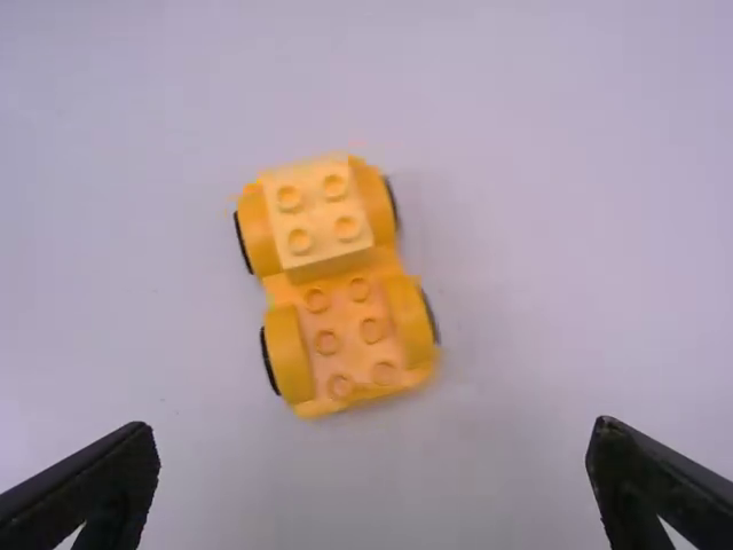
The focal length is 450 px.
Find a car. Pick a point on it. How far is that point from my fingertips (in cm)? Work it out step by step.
Where the fingertips would meet: pixel (371, 445), depth ≈ 9.5 cm
Car: pixel (344, 331), depth ≈ 15.9 cm
Ahead = object depth − fingertip depth = 15.9 − 9.5 = 6.4 cm
Right of the fingertips ≈ -0.9 cm
Down from the fingertips ≈ -1.7 cm
Distance = √(ahead² + right² + down²) = √(6.4² + (-0.9)² + (-1.7)²) = 6.7 cm
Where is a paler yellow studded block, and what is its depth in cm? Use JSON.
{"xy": [317, 212], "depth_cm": 15.3}
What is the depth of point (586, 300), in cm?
18.8
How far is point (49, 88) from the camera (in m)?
0.21
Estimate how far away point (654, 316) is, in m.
0.19
